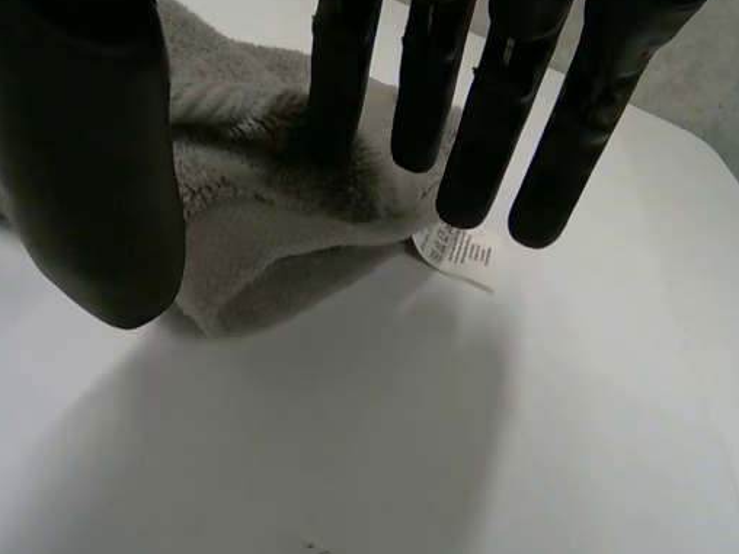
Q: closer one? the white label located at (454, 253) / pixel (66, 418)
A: Pixel (66, 418).
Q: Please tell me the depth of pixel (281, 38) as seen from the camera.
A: 39.4 centimeters.
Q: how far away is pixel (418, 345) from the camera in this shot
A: 18.0 centimeters.
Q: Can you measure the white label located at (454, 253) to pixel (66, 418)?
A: 15.6 centimeters.
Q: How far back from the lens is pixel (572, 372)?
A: 20.0 centimeters.
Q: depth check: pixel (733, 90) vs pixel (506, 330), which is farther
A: Pixel (733, 90).
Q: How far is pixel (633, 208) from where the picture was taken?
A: 35.9 centimeters.
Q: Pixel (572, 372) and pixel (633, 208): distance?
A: 19.9 centimeters.
